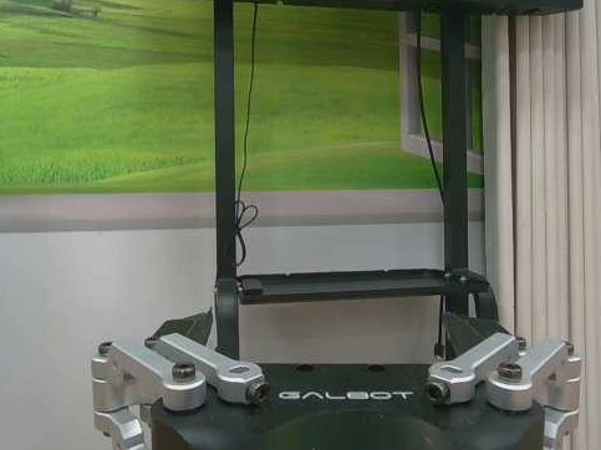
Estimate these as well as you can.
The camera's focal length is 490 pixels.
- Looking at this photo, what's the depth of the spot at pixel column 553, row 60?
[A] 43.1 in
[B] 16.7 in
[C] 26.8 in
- A
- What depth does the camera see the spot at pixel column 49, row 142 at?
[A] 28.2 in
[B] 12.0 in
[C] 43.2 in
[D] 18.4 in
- C
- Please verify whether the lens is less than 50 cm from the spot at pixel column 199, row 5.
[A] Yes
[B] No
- B
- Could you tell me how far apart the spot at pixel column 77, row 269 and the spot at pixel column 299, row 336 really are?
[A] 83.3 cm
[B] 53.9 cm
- B
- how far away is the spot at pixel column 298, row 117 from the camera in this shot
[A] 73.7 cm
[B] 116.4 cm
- B
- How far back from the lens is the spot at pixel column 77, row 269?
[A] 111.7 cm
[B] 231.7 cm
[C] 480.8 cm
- A
